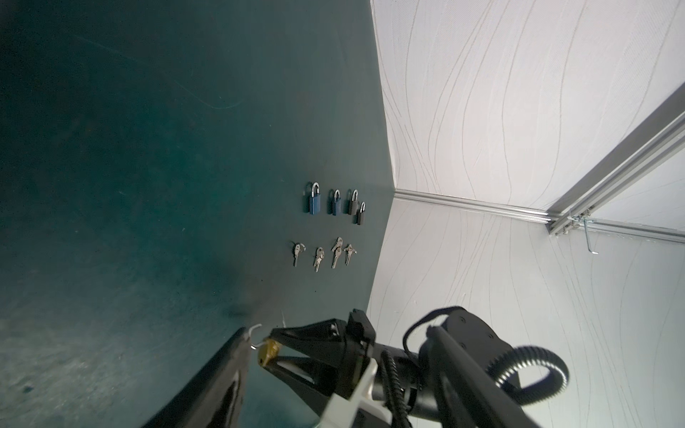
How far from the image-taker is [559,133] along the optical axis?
576 millimetres

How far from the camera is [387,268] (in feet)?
3.093

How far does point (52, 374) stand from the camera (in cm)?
12.7

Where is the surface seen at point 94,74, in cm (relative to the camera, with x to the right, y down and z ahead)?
(-12.6, -6.3, 12.4)

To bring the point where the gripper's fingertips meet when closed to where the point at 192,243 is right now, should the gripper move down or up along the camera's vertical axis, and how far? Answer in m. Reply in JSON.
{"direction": "up", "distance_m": 0.022}

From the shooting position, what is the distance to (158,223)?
0.539ft

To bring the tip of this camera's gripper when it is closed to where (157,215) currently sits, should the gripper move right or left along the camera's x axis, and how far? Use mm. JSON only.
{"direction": "left", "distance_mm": 121}

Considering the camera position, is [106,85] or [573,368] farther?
[573,368]

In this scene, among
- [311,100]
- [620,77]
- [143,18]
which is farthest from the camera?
[620,77]

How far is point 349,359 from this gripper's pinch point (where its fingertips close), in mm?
163

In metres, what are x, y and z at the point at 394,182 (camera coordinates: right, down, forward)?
(0.227, -0.087, 0.969)

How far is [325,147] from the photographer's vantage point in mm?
372

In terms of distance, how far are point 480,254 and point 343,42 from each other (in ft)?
2.701

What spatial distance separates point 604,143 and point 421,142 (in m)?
0.414

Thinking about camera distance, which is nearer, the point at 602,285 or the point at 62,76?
the point at 62,76

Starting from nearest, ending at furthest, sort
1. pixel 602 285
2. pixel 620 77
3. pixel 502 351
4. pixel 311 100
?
pixel 502 351, pixel 311 100, pixel 620 77, pixel 602 285

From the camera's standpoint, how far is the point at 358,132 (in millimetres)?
496

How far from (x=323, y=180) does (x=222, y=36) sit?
224 mm

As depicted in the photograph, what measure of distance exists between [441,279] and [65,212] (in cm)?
94.5

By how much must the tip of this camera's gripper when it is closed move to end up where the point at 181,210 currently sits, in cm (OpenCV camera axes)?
(-11.5, -4.7, 8.3)

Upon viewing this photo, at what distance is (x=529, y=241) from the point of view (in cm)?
85.4

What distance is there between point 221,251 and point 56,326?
10.3 centimetres

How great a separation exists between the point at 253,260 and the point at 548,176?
2.794 feet

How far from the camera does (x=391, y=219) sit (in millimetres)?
1024

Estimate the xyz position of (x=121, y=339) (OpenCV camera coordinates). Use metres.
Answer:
(-0.139, 0.081, 0.154)

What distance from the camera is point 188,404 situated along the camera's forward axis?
66 mm

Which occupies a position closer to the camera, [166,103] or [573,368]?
[166,103]
